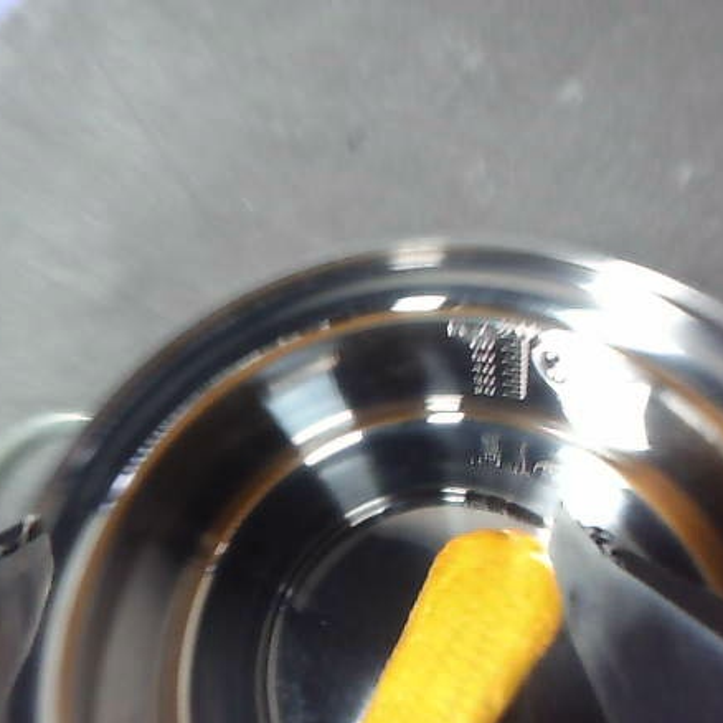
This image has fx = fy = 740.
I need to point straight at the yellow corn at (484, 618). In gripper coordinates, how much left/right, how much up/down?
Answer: right: 5.3 cm, then down: 6.8 cm
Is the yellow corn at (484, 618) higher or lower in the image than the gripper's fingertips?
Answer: lower
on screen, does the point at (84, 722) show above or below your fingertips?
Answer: below
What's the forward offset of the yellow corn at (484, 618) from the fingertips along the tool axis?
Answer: 6.5 cm
